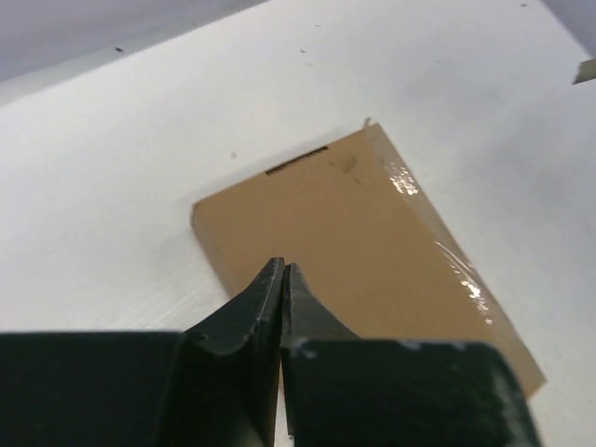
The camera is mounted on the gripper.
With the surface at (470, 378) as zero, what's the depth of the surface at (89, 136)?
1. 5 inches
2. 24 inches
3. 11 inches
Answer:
3. 11 inches
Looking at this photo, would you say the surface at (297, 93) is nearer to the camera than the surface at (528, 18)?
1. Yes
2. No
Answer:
1. Yes
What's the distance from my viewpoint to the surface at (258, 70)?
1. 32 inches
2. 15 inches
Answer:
2. 15 inches
